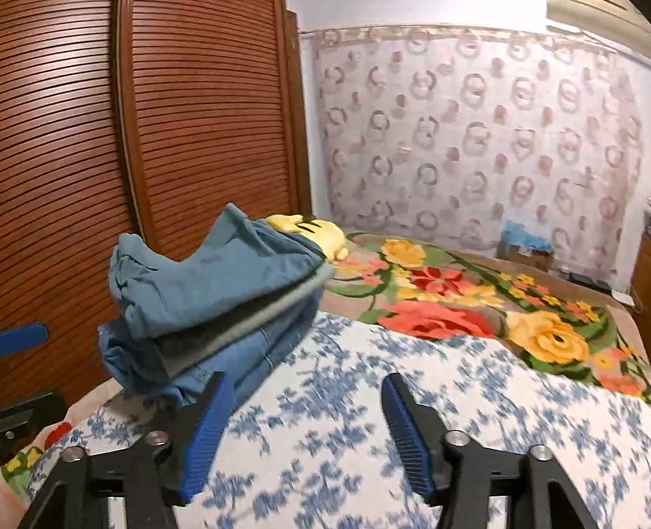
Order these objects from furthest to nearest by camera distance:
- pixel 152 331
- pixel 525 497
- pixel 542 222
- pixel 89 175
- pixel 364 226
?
pixel 364 226
pixel 542 222
pixel 89 175
pixel 152 331
pixel 525 497

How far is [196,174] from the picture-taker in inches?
35.41

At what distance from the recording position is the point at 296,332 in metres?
0.42

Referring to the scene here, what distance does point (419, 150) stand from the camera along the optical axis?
6.128 feet

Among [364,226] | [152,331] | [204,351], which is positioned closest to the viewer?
[152,331]

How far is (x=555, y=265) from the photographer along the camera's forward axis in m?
1.55

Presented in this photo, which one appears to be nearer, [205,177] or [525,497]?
[525,497]

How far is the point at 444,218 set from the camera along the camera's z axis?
76.42 inches

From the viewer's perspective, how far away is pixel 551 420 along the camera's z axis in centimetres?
25.7

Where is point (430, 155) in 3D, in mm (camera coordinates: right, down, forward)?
(681, -720, 1843)

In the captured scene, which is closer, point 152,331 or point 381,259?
point 152,331

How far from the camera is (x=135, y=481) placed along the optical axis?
62 millimetres

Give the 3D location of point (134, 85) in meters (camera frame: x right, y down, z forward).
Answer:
(-0.516, -0.525, 0.636)

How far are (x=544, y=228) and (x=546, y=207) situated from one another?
13.3cm

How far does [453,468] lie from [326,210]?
240.4 centimetres

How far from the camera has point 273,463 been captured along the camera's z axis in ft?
0.84

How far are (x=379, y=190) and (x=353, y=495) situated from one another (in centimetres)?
207.3

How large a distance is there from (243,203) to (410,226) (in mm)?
1331

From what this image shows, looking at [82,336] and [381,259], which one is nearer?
[82,336]

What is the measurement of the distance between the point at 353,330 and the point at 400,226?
1.79m

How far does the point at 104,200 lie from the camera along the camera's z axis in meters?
0.67

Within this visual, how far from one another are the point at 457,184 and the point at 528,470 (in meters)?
2.02

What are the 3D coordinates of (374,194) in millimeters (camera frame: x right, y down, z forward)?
(349, -507, 2158)
